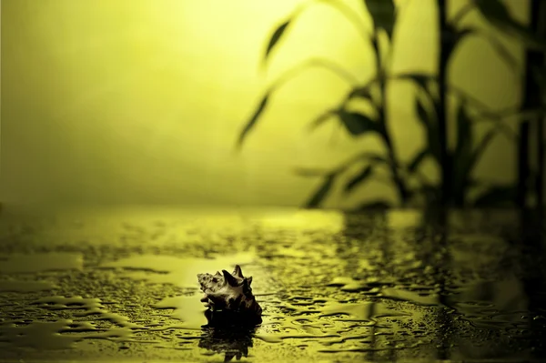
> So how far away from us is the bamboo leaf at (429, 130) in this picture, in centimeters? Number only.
186.3
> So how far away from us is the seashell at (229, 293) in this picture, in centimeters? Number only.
78.7
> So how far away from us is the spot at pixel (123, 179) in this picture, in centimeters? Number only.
248.1
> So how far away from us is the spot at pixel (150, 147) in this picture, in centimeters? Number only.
246.2
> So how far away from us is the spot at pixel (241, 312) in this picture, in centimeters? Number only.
77.6
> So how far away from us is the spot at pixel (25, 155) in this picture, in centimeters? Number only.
247.9
